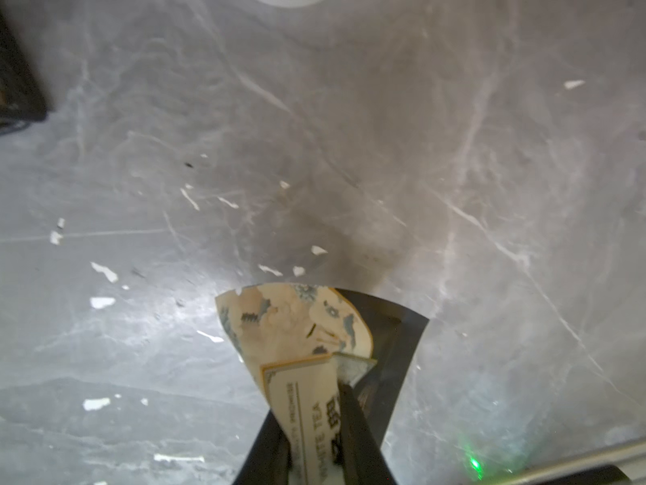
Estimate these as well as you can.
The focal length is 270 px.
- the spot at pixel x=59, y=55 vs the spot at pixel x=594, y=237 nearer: spot at pixel x=59, y=55
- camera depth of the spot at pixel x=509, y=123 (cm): 12.0
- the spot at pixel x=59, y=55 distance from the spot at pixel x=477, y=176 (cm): 16.3
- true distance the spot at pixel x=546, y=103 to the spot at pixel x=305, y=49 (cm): 10.5
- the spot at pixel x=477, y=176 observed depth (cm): 12.5
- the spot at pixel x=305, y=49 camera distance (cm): 9.7
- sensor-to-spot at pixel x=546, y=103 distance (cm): 12.1
